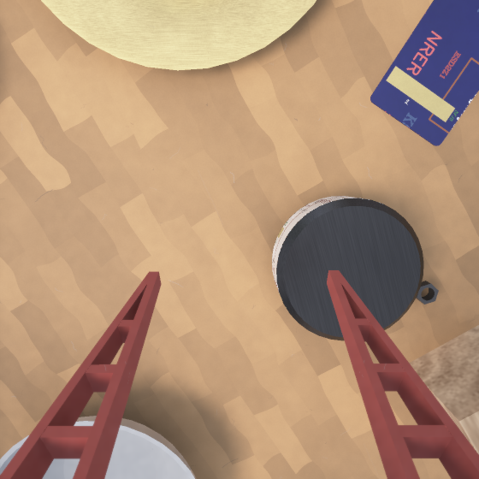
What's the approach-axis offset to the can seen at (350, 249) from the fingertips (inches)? That'd be 1.9in.
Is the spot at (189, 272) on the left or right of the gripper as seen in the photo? It's left for the spot at (189, 272).
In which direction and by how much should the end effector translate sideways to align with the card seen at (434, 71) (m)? Looks like 0.116m right.
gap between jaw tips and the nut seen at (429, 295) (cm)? My estimate: 15.6cm.
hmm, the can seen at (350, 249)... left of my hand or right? Right!
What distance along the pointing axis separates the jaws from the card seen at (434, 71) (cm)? Around 11.9cm forward.
